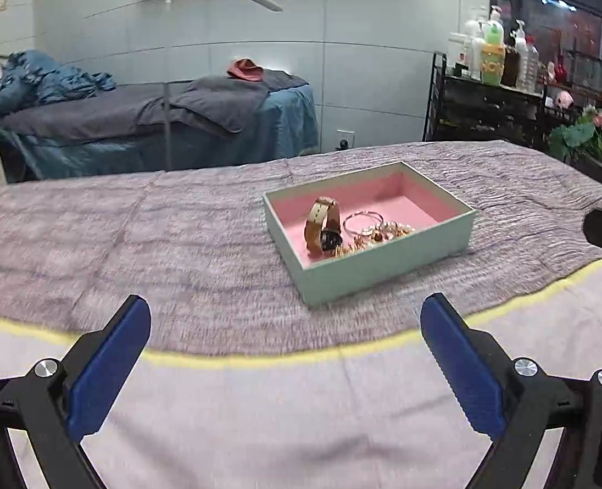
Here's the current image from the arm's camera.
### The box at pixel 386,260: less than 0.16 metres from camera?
no

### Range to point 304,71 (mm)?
1394 millimetres

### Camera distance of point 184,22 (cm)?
138.6 centimetres

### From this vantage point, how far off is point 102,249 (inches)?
14.2 inches

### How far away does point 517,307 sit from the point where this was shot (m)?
0.270 metres

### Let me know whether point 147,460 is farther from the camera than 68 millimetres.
yes

